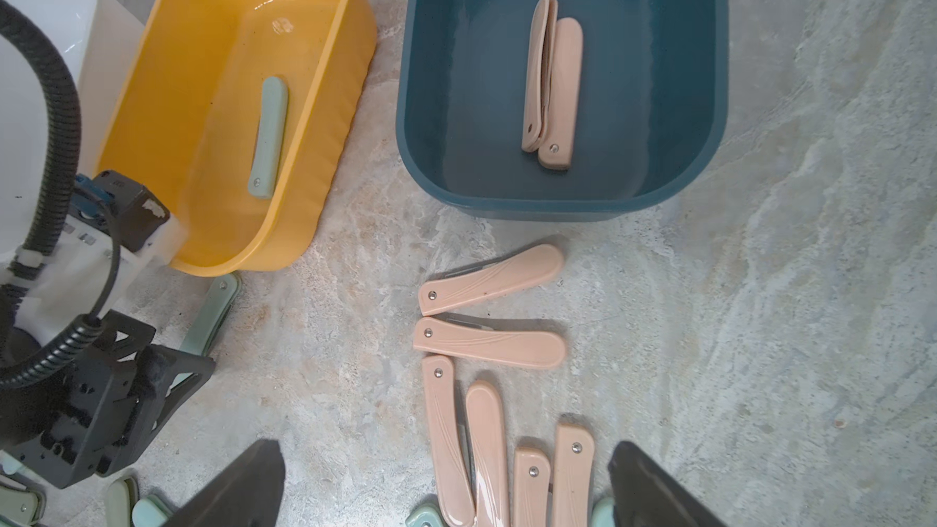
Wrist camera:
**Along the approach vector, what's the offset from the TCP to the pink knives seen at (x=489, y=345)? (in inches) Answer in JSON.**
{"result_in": 4.7}

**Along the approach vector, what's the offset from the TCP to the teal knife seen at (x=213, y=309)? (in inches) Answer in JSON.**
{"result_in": 7.0}

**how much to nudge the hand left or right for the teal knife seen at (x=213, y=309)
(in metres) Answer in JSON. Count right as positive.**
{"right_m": -0.192}

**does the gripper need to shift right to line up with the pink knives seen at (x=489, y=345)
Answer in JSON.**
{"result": true}

